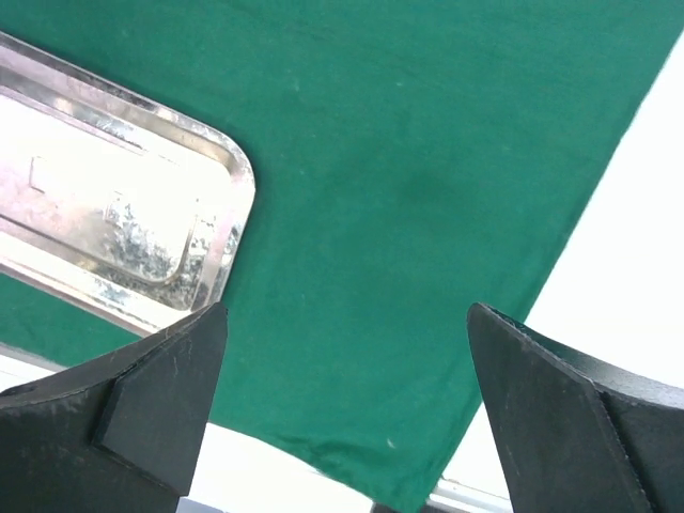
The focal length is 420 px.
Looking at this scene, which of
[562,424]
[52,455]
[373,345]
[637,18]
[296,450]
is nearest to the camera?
[52,455]

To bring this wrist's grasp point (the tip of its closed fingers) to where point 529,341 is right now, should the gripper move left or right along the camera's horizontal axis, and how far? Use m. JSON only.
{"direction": "right", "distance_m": 0.046}

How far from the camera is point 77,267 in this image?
0.308 metres

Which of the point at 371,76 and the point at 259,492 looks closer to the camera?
the point at 371,76

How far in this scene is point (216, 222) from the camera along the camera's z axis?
28.3 centimetres

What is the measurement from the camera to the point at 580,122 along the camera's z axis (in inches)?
9.24

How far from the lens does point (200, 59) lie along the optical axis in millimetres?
250

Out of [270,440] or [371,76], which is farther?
[270,440]

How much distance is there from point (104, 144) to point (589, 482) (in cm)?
31.0

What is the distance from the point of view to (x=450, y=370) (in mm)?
297

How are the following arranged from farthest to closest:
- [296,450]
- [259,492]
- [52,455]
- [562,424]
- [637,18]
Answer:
[259,492], [296,450], [637,18], [562,424], [52,455]

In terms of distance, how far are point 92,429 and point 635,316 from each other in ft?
0.991

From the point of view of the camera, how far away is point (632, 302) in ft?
0.874

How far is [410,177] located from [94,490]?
0.727 ft

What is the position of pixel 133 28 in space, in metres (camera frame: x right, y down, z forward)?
(-0.130, -0.141, 0.248)

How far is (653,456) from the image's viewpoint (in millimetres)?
59

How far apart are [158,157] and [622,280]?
12.11 inches

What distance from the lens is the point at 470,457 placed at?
12.75 inches

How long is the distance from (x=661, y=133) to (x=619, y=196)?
0.039 m

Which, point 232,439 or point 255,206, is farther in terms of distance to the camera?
point 232,439

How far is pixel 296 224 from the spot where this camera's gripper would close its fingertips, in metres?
0.139

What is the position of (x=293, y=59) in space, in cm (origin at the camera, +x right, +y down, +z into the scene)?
(-3.3, -11.9, 24.3)

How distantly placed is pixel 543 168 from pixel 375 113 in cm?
10.4

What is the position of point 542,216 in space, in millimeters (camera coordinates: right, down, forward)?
(117, -29, 254)

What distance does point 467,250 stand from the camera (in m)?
0.268

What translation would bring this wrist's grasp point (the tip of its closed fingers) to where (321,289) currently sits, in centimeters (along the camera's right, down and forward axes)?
(-1.9, 0.0, 14.0)

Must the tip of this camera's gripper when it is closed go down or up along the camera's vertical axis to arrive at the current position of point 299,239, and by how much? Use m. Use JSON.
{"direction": "up", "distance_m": 0.033}
